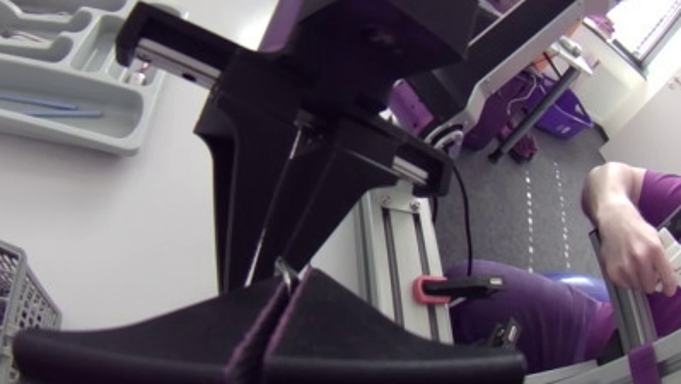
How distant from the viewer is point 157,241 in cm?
33.5

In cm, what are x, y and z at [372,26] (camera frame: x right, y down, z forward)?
(1.1, -5.2, 11.5)

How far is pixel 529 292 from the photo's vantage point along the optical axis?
0.72 m

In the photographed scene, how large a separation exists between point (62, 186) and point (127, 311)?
147mm

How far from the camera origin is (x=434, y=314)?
36.8 centimetres

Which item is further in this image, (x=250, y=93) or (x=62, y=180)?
(x=62, y=180)

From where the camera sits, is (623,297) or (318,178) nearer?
(318,178)

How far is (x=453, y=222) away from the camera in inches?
62.40

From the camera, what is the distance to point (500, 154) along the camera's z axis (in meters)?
1.97

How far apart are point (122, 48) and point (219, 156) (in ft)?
0.19

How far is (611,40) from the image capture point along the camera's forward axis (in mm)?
2461

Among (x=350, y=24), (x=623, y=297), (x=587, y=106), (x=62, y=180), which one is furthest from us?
(x=587, y=106)

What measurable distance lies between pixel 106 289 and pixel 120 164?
5.42 inches

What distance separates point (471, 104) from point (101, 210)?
373 millimetres

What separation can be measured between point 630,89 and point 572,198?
1646mm

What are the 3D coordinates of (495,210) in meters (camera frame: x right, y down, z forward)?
(0.741, 0.092, 1.740)

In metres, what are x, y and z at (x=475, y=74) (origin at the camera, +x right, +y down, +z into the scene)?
(0.135, -0.115, 0.354)

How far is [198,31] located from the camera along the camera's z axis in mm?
127

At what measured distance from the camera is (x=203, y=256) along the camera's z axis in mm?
347

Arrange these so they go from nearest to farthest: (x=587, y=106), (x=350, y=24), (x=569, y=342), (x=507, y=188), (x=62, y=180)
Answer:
(x=350, y=24)
(x=62, y=180)
(x=569, y=342)
(x=507, y=188)
(x=587, y=106)

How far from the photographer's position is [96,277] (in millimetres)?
289

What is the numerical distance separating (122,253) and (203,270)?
8.0cm
